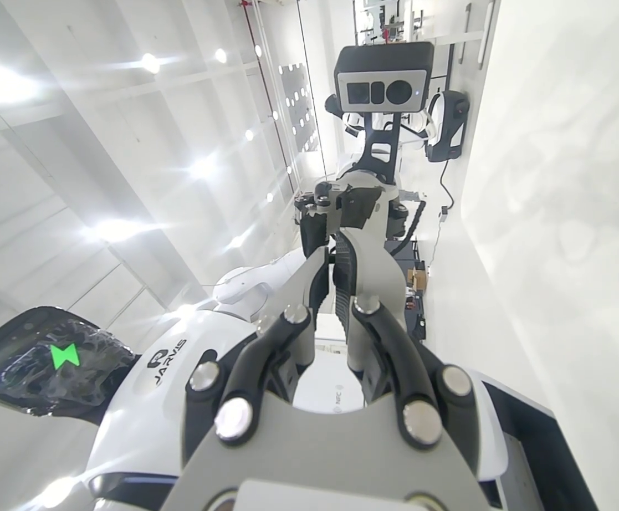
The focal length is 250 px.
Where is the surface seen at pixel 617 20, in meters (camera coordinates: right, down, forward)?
(0.246, -0.188, 0.165)

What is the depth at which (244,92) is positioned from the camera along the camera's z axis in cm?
554.8

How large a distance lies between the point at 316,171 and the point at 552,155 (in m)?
7.308

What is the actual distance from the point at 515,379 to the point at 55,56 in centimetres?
566.7

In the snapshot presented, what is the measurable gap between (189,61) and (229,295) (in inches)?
224.80

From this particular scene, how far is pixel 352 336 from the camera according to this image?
0.090 metres

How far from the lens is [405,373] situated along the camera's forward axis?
0.219 feet

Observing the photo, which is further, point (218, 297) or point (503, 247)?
point (218, 297)

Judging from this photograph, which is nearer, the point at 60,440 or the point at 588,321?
the point at 588,321

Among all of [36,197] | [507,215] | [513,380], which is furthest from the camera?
[36,197]

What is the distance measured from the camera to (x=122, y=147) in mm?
3719

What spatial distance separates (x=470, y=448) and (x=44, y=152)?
4.818 m

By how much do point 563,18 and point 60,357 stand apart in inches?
34.18

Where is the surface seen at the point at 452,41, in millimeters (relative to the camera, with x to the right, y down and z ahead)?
(1241, -1849, 1953)

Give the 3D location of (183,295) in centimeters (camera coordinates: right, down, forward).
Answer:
(-235.5, 74.7, 495.6)

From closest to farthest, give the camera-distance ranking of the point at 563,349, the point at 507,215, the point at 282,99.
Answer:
the point at 563,349 < the point at 507,215 < the point at 282,99

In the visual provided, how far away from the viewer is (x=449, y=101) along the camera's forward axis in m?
2.246

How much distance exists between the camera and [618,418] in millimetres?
180

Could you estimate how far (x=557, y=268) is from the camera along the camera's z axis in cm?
24.4

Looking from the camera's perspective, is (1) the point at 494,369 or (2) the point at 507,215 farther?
(1) the point at 494,369

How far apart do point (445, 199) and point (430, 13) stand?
2.835m

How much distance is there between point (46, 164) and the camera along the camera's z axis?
3.326m

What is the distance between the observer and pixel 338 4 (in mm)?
5124
